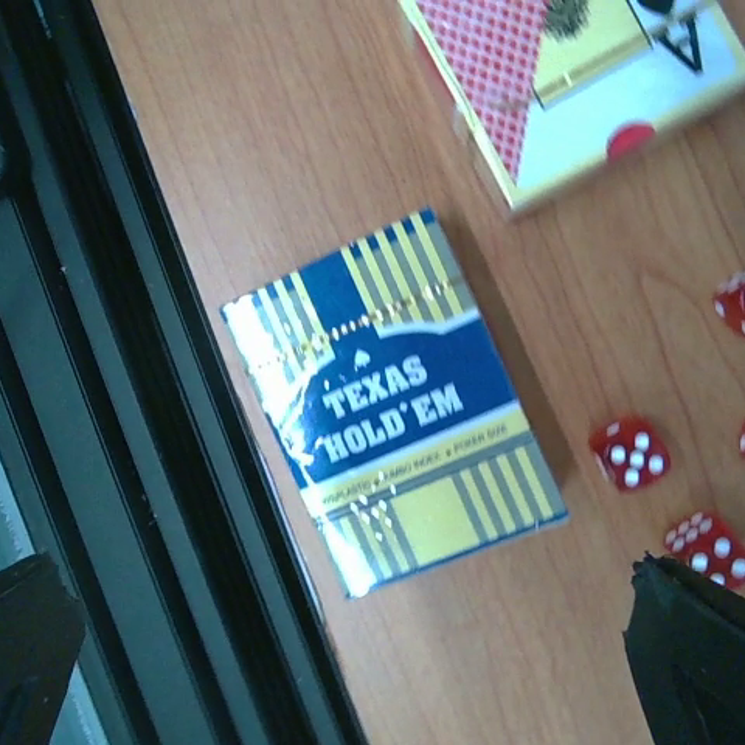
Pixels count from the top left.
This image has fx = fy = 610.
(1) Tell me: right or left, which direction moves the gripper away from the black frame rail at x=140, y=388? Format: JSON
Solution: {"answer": "right"}
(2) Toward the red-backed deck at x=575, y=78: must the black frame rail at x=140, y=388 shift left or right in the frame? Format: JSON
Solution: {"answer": "right"}
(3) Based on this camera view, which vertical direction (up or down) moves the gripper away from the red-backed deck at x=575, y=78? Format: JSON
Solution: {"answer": "down"}
